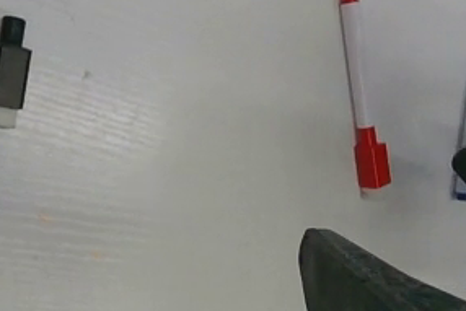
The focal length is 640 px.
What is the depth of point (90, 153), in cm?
26.2
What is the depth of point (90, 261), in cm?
26.6
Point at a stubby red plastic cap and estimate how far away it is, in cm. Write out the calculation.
Position in the image: (372, 153)
Edges: (373, 127), (373, 189)
Size in pixels = 189 - 127 = 62 px
Actual size ≈ 3.3 cm
Distance = focal length * actual size / size in pixels = 640 * 3.3 / 62 = 34.1 cm
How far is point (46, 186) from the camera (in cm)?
25.3
